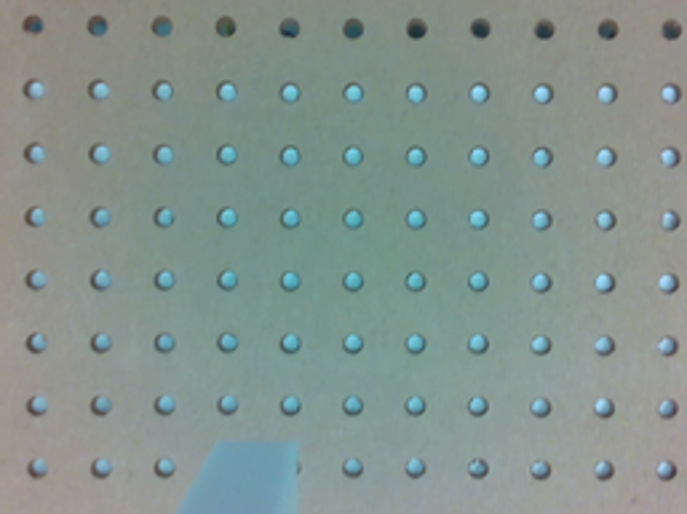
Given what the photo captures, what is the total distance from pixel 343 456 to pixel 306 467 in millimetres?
16

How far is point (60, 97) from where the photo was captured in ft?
1.069

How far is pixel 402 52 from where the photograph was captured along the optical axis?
327 mm

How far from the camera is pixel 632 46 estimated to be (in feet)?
1.081

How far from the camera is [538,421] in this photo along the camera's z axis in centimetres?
33.4

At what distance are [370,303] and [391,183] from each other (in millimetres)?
49

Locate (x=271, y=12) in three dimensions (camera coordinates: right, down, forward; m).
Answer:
(-0.029, -0.097, 0.326)

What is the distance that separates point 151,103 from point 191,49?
0.027m

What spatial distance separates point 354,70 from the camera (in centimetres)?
32.7

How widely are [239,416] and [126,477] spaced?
0.051 meters

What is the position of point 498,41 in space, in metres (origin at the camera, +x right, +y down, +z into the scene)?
(0.062, -0.086, 0.328)

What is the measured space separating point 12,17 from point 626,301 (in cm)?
26.9

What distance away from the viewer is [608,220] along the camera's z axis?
335 mm

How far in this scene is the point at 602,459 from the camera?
13.19 inches

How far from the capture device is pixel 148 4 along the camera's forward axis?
0.325m

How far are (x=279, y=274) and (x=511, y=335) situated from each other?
97mm

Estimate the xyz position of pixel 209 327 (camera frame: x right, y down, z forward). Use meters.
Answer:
(-0.054, 0.029, 0.330)

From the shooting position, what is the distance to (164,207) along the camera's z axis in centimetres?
32.8
